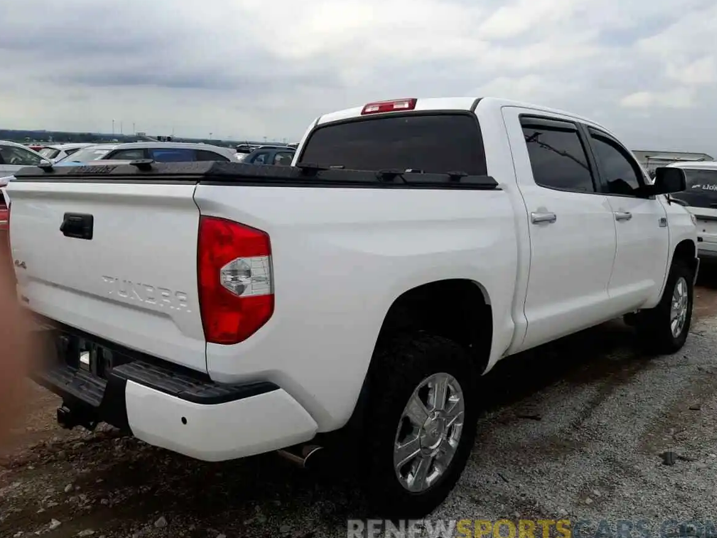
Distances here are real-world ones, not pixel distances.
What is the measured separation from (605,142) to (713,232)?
16.3 feet

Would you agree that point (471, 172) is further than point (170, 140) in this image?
No

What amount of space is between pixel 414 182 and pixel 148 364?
131 cm

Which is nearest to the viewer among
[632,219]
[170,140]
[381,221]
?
[381,221]

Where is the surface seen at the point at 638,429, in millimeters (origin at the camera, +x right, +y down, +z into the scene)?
(1725, 987, 3963)

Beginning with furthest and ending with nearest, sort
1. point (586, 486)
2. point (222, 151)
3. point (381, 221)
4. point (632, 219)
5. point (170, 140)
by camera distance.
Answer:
point (170, 140) → point (222, 151) → point (632, 219) → point (586, 486) → point (381, 221)

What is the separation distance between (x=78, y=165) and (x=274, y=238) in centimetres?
118

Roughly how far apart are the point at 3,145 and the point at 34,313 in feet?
39.3

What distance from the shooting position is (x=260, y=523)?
284 cm

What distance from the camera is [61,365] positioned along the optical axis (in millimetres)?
2795

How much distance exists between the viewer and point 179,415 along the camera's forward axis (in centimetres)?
209

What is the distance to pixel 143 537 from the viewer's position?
2.68 m

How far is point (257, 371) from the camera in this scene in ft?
7.07

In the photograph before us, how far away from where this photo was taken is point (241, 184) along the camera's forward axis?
2.13 m

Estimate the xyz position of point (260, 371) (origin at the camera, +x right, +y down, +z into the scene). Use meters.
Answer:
(-0.33, 0.34, 2.16)

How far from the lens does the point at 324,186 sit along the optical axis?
237cm

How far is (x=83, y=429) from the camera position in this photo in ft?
12.2

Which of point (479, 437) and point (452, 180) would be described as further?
point (479, 437)

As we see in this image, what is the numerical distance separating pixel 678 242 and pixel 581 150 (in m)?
1.57

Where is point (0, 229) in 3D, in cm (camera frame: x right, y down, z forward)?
(-233, -26, 419)

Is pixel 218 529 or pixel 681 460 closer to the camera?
pixel 218 529

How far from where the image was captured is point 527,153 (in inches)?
141

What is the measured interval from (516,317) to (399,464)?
1061 mm
